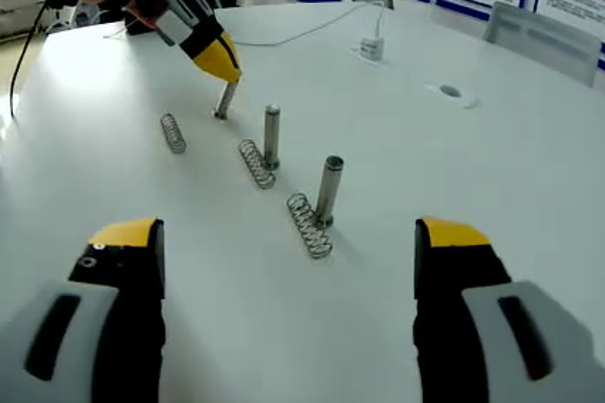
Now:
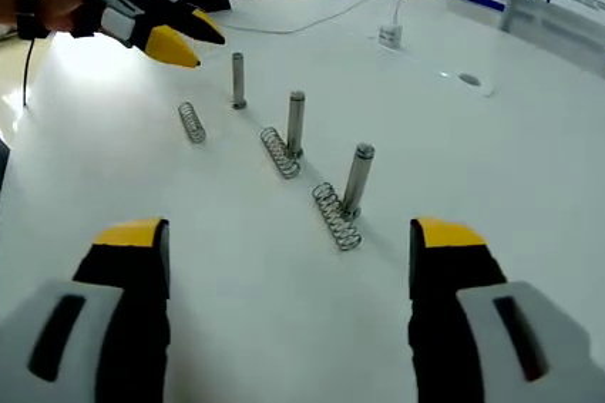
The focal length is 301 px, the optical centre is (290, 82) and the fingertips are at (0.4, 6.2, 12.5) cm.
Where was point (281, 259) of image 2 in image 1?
[256, 266]
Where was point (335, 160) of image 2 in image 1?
[309, 170]
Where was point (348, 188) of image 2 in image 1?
[320, 198]
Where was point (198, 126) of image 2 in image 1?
[179, 137]
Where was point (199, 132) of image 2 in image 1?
[180, 144]
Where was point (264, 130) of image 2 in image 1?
[241, 142]
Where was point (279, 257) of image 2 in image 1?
[254, 263]
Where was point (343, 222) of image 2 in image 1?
[316, 231]
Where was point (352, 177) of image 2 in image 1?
[323, 188]
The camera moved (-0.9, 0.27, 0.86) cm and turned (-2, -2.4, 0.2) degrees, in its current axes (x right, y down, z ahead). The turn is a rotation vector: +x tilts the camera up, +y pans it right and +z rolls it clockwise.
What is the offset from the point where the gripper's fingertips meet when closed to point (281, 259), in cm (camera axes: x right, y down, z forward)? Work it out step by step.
Same point in image 1: (256, 266)
Lens distortion: too large to triangulate
Depth: about 15.8 cm
Right of the camera: about -0.5 cm
Down from the camera: about 10.7 cm
Offset = (right, down, depth) - fingertips = (-0.5, 10.7, 15.8) - (0.4, 6.2, 12.5) = (-0.9, 4.5, 3.3) cm
Is that point where the fingertips would close? no
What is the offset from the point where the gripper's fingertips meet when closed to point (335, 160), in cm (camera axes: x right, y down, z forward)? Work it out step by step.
Same point in image 1: (309, 170)
Lens distortion: too large to triangulate
Depth: about 24.6 cm
Right of the camera: about 3.8 cm
Down from the camera: about 6.6 cm
Offset = (right, down, depth) - fingertips = (3.8, 6.6, 24.6) - (0.4, 6.2, 12.5) = (3.4, 0.4, 12.1) cm
Is that point where the fingertips would close? no
